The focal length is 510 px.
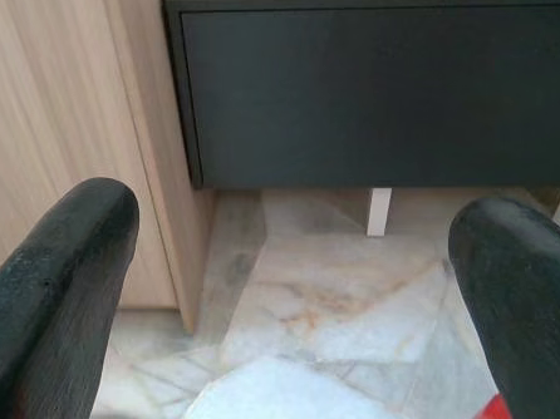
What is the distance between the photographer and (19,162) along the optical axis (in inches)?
26.90

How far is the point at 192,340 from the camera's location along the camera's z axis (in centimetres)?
95.8

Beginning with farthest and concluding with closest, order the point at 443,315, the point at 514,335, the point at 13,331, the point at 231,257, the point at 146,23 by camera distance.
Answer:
the point at 231,257, the point at 443,315, the point at 146,23, the point at 514,335, the point at 13,331

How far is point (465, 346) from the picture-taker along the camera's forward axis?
0.955 meters

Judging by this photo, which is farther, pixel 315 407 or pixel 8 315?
pixel 315 407

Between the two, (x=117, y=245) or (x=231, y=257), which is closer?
(x=117, y=245)

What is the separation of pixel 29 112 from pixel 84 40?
0.447 feet

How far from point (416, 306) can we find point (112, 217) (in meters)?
0.998

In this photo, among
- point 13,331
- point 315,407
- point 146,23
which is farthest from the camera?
point 315,407

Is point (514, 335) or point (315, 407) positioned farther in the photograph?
point (315, 407)

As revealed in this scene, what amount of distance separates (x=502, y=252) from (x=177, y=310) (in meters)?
0.973

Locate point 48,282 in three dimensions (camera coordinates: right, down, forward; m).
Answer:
(-0.031, 0.010, 0.066)

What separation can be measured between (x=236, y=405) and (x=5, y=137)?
564mm

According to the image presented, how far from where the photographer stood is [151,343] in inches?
37.45

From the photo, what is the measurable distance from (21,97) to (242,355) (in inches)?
22.95

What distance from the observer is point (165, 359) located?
928mm

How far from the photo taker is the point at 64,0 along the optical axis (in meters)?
0.529

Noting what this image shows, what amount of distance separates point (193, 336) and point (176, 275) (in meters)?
0.184

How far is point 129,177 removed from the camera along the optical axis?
2.283 feet

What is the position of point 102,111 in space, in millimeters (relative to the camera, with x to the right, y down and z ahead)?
(-224, -124, 624)

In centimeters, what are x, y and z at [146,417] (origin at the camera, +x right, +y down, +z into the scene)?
(-22.6, 35.1, 84.8)

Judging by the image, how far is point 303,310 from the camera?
3.325 feet

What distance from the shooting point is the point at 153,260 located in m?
0.816
